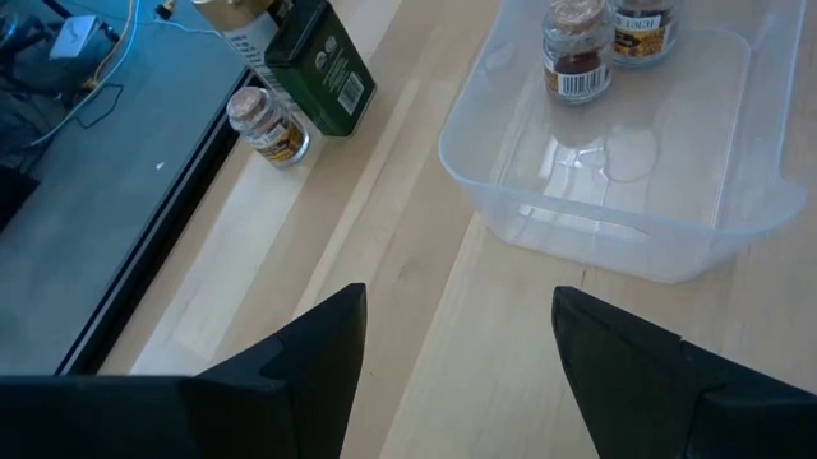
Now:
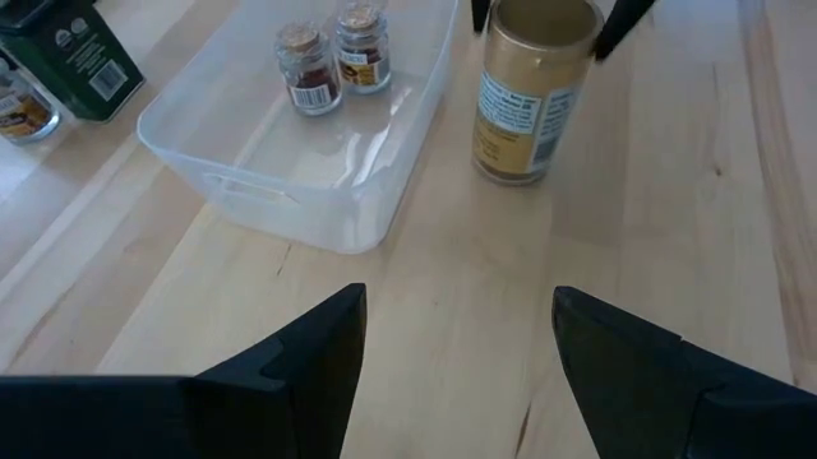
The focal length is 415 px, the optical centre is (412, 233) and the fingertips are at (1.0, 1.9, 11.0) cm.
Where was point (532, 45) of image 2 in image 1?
out of view
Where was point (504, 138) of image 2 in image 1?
out of view
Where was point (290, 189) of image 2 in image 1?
[643, 222]
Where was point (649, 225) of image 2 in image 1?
out of view
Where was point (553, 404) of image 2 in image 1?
out of view
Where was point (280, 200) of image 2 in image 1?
[618, 231]
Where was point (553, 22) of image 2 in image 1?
out of view
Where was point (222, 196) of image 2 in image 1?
[519, 221]
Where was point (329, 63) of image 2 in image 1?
[608, 35]
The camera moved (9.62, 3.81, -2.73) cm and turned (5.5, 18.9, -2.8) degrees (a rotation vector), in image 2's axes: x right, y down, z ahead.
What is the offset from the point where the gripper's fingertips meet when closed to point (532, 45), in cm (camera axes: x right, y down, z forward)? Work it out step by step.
Match in image 1: out of view, so can't triangulate
Depth by eye ≈ 20.1 cm
Right of the camera = (x - centre x) × depth / focal length = (532 - 412) × 20.1 / 415 = 5.8 cm
Down from the camera = (y - centre y) × depth / focal length = (45 - 233) × 20.1 / 415 = -9.1 cm
Offset = (right, down, depth) - fingertips = (5.8, -9.1, 20.1) - (1.0, 1.9, 11.0) = (4.8, -11.0, 9.1) cm
Between the fingers? no
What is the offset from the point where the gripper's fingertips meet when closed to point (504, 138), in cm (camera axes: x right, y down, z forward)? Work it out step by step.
Match in image 1: out of view, so can't triangulate
Depth by eye ≈ 25.3 cm
Right of the camera = (x - centre x) × depth / focal length = (504 - 412) × 25.3 / 415 = 5.6 cm
Down from the camera = (y - centre y) × depth / focal length = (138 - 233) × 25.3 / 415 = -5.8 cm
Offset = (right, down, depth) - fingertips = (5.6, -5.8, 25.3) - (1.0, 1.9, 11.0) = (4.6, -7.7, 14.3) cm
Between the fingers? no
